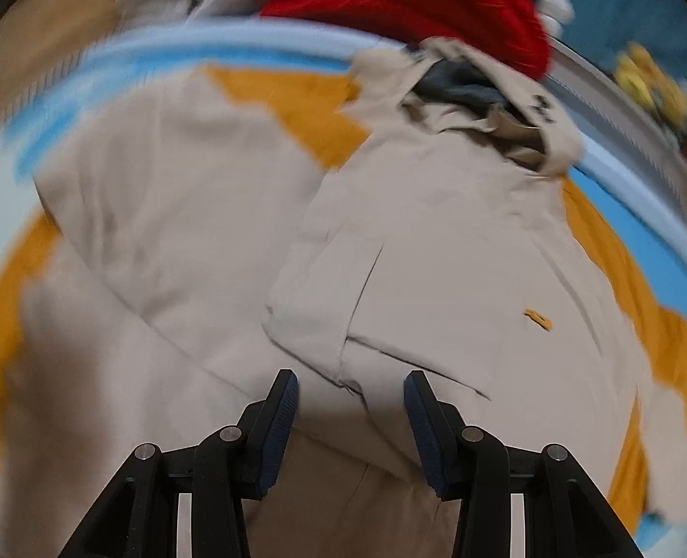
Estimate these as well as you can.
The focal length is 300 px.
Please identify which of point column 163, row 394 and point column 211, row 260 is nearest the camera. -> point column 163, row 394
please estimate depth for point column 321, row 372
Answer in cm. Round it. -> 13
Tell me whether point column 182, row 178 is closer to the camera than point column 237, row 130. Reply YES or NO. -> YES
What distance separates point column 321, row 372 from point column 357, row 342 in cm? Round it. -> 2
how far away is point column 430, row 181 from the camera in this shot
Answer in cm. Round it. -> 19
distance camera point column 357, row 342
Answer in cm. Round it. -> 13
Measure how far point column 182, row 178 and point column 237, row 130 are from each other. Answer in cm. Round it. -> 5
